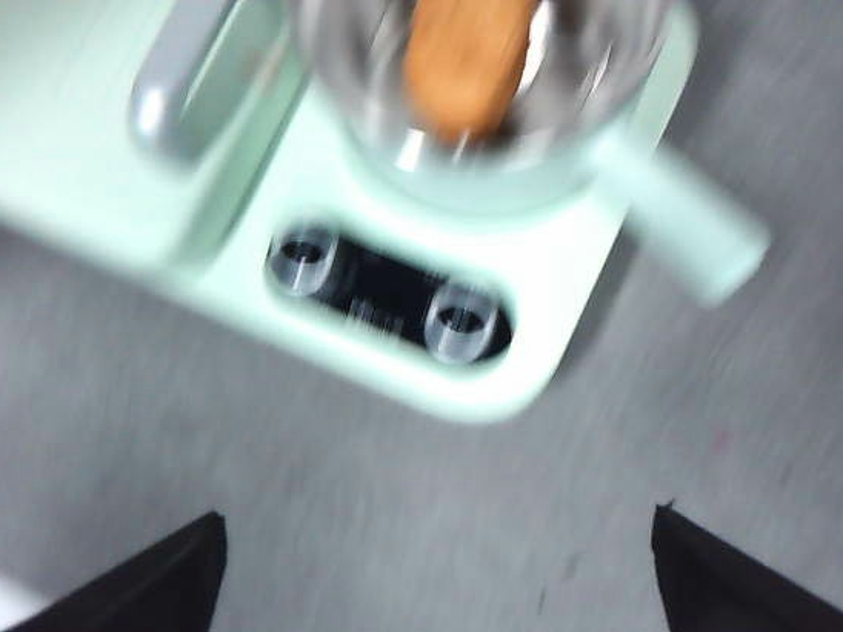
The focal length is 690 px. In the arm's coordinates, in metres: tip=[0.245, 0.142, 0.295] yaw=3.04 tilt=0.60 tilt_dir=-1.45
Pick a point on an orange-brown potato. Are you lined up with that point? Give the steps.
Orange-brown potato: pixel (468, 45)
Where the gripper would land if lowered straight down: (509, 523)
Offset right in the picture ~ -0.009 m
Offset up in the picture ~ 0.192 m
Picture right, in the arm's axes = (cos(yaw), sin(yaw)) = (cos(3.04), sin(3.04)) = (-0.995, 0.101)
Picture up, in the arm's axes = (-sin(yaw), cos(yaw)) = (-0.101, -0.995)
Move = offset right * picture right + offset up * picture up = -0.009 * (-0.995, 0.101) + 0.192 * (-0.101, -0.995) = (-0.010, -0.192) m
New position = tip + move = (0.245, 0.142) + (-0.010, -0.192) = (0.235, -0.050) m
Distance to move = sqrt((-0.010)**2 + (-0.192)**2) = 0.192 m
Lined up (within 0.02 m)? 0.192 >= 0.02, so no
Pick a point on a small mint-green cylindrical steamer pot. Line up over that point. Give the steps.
Small mint-green cylindrical steamer pot: pixel (565, 139)
Where the gripper would land if lowered straight down: (509, 523)
Offset right in the picture ~ 0.029 m
Offset up in the picture ~ 0.147 m
Picture right, in the arm's axes = (cos(yaw), sin(yaw)) = (cos(3.04), sin(3.04)) = (-0.995, 0.101)
Picture up, in the arm's axes = (-sin(yaw), cos(yaw)) = (-0.101, -0.995)
Move = offset right * picture right + offset up * picture up = 0.029 * (-0.995, 0.101) + 0.147 * (-0.101, -0.995) = (-0.044, -0.143) m
New position = tip + move = (0.245, 0.142) + (-0.044, -0.143) = (0.201, -0.001) m
Distance to move = sqrt((-0.044)**2 + (-0.143)**2) = 0.150 m
Lined up to begin with (within 0.02 m)? 0.150 >= 0.02, so no
